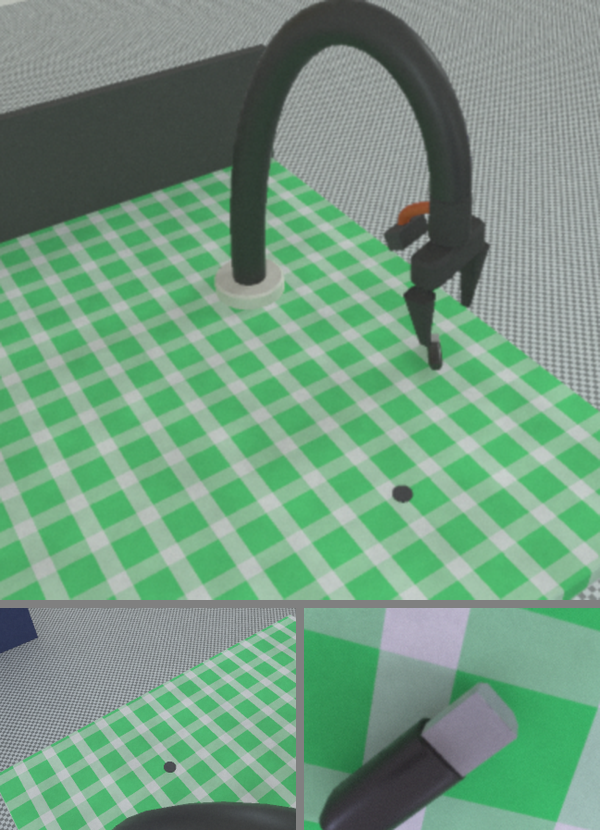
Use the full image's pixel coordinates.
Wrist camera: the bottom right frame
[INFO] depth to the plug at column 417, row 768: 12.0 cm.
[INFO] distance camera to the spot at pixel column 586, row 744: 12.8 cm.
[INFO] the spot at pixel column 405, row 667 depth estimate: 12.7 cm.
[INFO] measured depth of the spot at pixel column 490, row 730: 11.6 cm.
